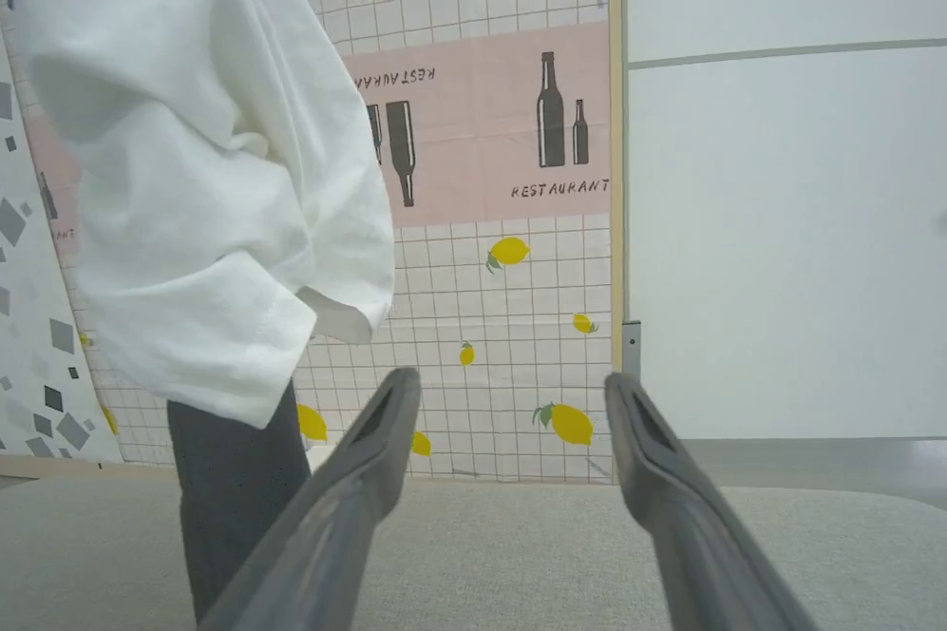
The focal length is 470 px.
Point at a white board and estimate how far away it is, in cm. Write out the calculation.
Pixel: (867, 183)
Edges: (863, 52), (867, 436)
Size in the image = √((867 - 863)² + (436 - 52)²) = 384 px
Actual size ≈ 83.6 cm
Depth = focal length × actual size / size in the image = 470 × 83.6 / 384 = 102.3 cm
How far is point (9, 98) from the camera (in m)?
1.02
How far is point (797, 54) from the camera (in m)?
0.92
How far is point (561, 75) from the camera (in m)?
0.83
